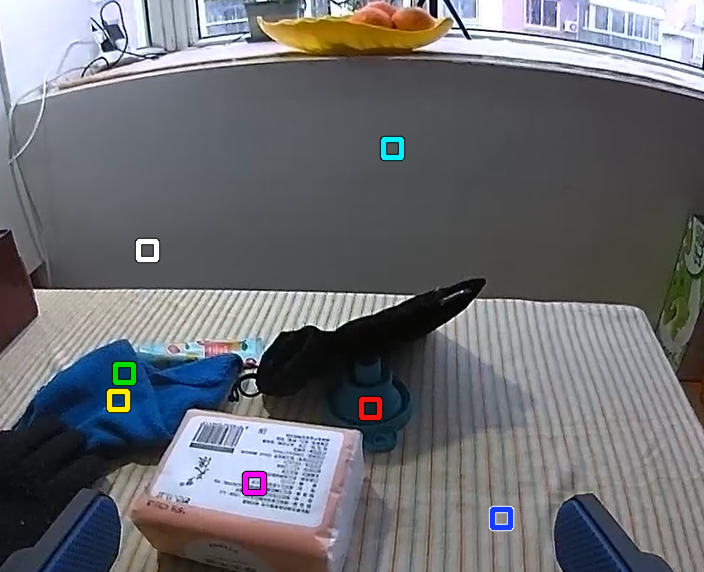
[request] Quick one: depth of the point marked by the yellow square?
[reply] approximately 34.1 cm
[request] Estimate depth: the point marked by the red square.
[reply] approximately 32.9 cm
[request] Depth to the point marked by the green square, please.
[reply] approximately 35.4 cm
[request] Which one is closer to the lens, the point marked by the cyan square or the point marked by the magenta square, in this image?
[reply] the point marked by the magenta square
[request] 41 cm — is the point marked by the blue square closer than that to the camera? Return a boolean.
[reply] true
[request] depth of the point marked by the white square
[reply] approximately 83.1 cm
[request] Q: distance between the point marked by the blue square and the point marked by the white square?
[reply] approximately 73.9 cm
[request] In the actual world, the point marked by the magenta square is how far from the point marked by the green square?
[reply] approximately 16.8 cm
